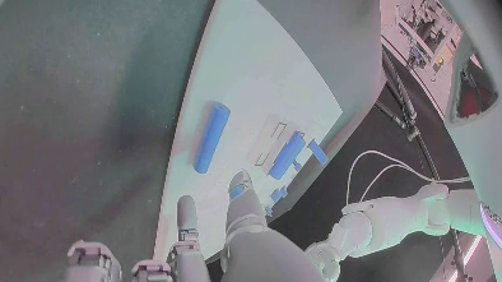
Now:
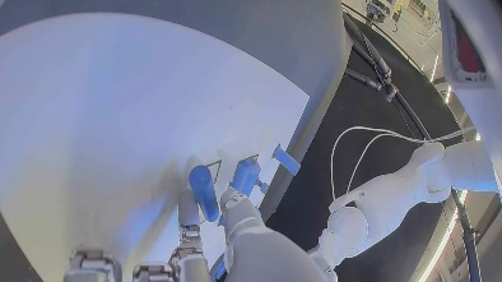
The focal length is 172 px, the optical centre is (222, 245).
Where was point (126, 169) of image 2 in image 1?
[251, 97]
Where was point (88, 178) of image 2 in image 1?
[238, 88]
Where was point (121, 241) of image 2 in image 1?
[224, 142]
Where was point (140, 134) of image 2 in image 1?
[264, 84]
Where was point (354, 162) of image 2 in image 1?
[369, 184]
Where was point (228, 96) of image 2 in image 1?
[300, 88]
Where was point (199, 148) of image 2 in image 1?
[278, 111]
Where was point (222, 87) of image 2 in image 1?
[300, 81]
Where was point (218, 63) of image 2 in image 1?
[303, 67]
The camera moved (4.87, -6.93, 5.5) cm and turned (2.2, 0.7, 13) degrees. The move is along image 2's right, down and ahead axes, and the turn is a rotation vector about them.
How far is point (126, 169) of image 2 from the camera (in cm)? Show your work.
Same point in image 1: (251, 97)
Lens distortion: too large to triangulate
Depth ≈ 7.6 cm
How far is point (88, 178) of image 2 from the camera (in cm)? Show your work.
Same point in image 1: (238, 88)
Lens distortion: too large to triangulate
Depth ≈ 6.1 cm
